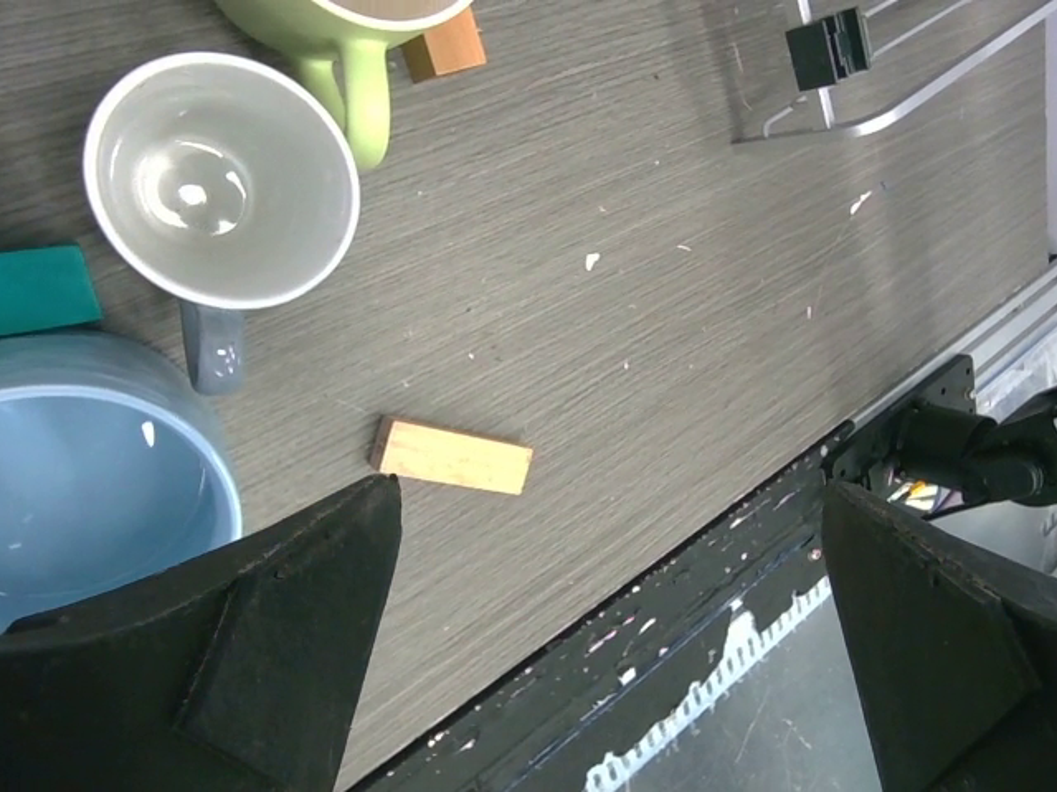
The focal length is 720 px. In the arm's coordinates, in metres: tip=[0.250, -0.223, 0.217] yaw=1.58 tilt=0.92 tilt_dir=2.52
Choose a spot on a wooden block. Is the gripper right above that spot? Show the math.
Wooden block: at (418, 452)
Spot straight below the gripper: (329, 376)
Offset right in the picture ≈ 0.034 m
Offset up in the picture ≈ -0.036 m
Picture right, in the arm's axes = (cos(yaw), sin(yaw)) = (cos(1.58), sin(1.58)) = (-0.009, 1.000)
Picture up, in the arm's axes = (-sin(yaw), cos(yaw)) = (-1.000, -0.009)
Move = offset right * picture right + offset up * picture up = 0.034 * (-0.009, 1.000) + (-0.036) * (-1.000, -0.009) = (0.036, 0.034) m
Target = tip + move = (0.250, -0.223) + (0.036, 0.034) = (0.286, -0.189) m
Distance to move = sqrt(0.036^2 + 0.034^2) = 0.050 m
Lined up (within 0.02 m)? 0.050 >= 0.02, so no
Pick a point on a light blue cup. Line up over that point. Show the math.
Light blue cup: at (78, 490)
Spot straight below the gripper: (329, 376)
Offset right in the picture ≈ -0.090 m
Offset up in the picture ≈ -0.033 m
Picture right, in the arm's axes = (cos(yaw), sin(yaw)) = (cos(1.58), sin(1.58)) = (-0.009, 1.000)
Picture up, in the arm's axes = (-sin(yaw), cos(yaw)) = (-1.000, -0.009)
Move = offset right * picture right + offset up * picture up = -0.090 * (-0.009, 1.000) + (-0.033) * (-1.000, -0.009) = (0.034, -0.090) m
Target = tip + move = (0.250, -0.223) + (0.034, -0.090) = (0.284, -0.313) m
Distance to move = sqrt(0.034^2 + (-0.090)^2) = 0.096 m
Lined up before the move (within 0.02 m)? 0.096 >= 0.02, so no
